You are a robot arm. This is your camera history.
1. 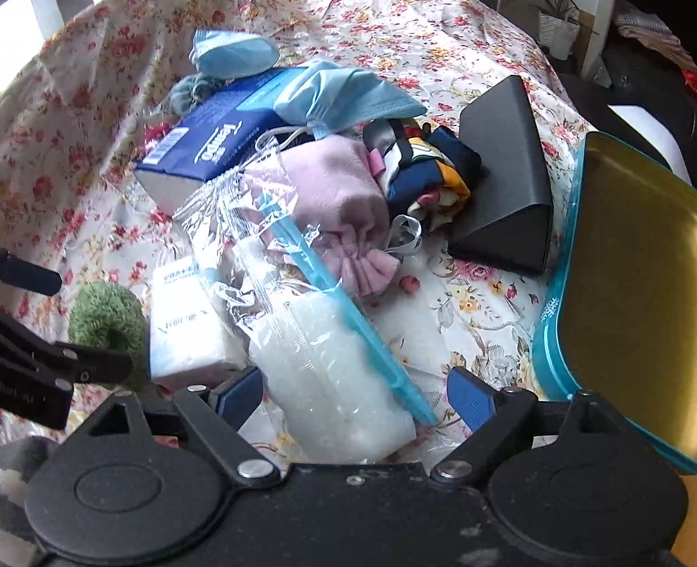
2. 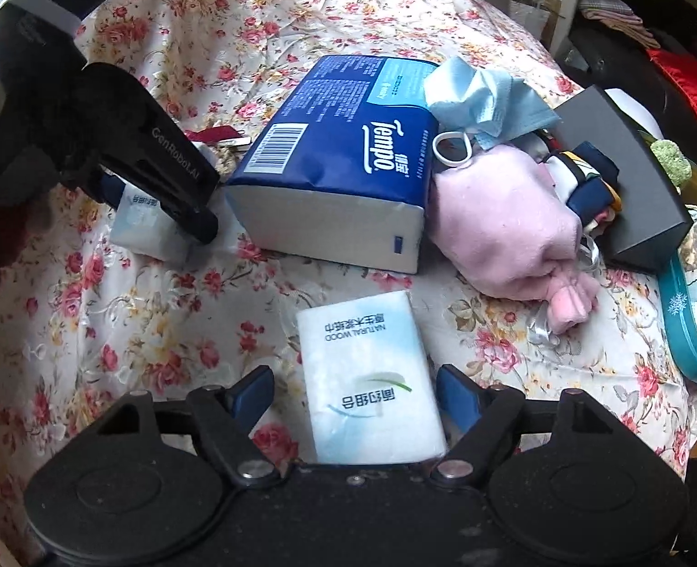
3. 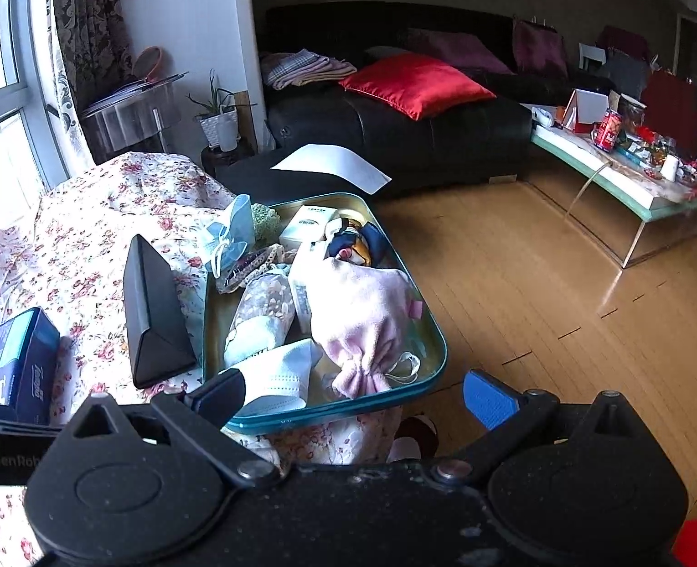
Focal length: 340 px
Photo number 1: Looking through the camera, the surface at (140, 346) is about 16.1cm away.
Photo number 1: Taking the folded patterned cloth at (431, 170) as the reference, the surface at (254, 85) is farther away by 5.4cm.
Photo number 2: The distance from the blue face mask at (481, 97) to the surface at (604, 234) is 12.1cm.
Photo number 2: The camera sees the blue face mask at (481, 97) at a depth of 15.2cm.
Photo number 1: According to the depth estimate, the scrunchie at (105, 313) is 14.8cm from the camera.
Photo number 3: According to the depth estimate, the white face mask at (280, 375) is 22.0cm from the camera.
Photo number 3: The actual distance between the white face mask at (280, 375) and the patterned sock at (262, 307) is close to 8.7cm.
